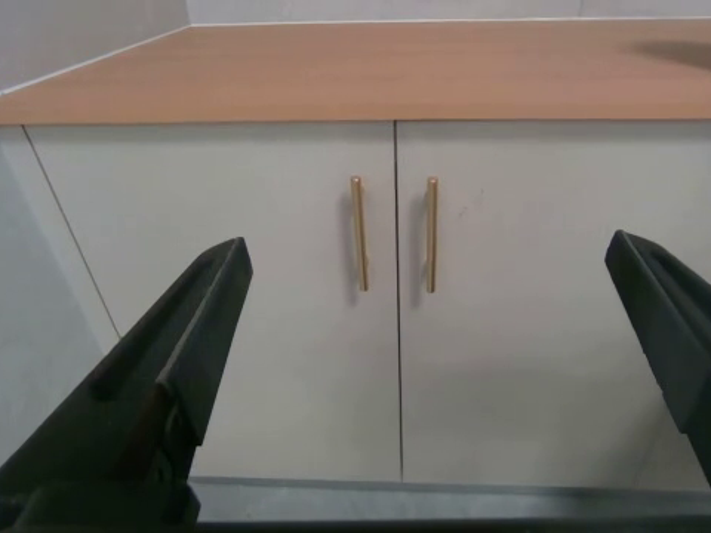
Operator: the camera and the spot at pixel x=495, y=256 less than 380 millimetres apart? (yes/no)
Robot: no
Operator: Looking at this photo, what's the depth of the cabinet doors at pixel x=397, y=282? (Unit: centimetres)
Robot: 57.3
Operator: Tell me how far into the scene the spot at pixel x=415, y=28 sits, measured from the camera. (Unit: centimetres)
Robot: 82.2
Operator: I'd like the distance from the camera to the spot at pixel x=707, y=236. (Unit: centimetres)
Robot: 49.2
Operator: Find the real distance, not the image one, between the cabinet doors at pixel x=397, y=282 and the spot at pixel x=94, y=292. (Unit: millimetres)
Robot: 384
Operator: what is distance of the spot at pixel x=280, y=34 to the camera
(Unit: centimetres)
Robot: 82.4
